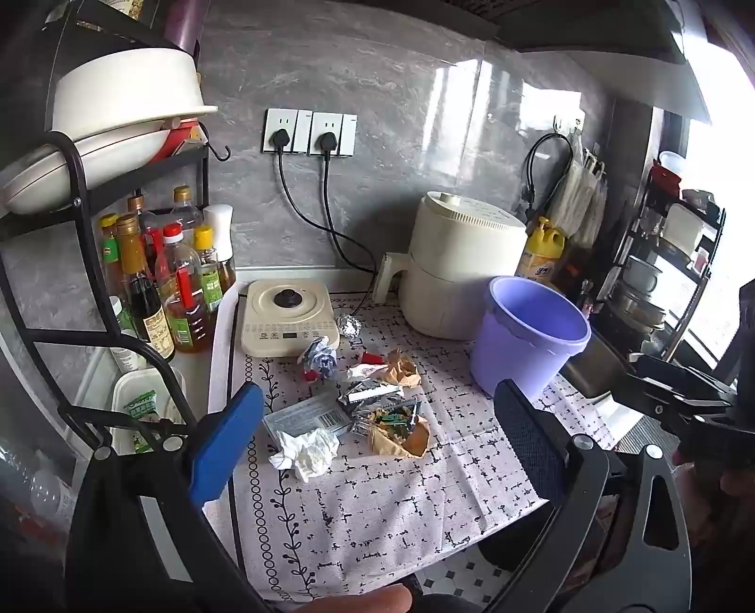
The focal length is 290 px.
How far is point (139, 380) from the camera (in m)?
0.327
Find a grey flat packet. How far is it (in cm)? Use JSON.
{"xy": [307, 415], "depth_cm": 35.9}
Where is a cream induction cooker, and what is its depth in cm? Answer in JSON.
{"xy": [288, 316], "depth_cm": 52.1}
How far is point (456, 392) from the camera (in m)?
0.464
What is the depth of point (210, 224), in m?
0.449
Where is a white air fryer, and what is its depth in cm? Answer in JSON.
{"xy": [463, 269], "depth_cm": 48.6}
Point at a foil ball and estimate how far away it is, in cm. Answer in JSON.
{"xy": [348, 326], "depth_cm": 51.4}
